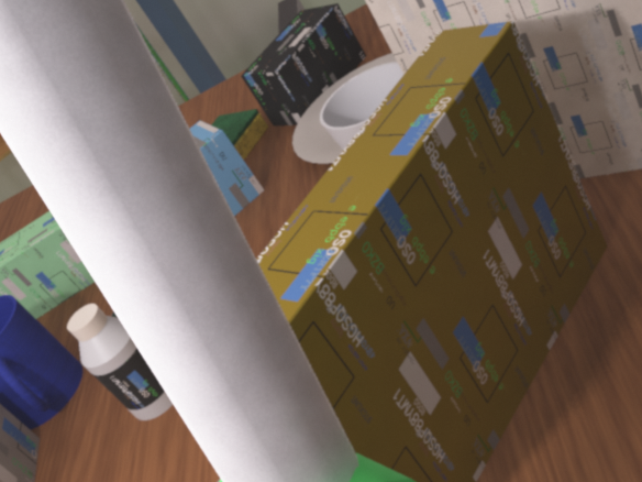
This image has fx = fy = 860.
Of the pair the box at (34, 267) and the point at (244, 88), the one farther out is the point at (244, 88).
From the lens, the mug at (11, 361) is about 781mm away.
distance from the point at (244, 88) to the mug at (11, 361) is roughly 542mm
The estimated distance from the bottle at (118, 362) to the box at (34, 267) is 305mm.
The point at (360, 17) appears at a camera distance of 1163mm.
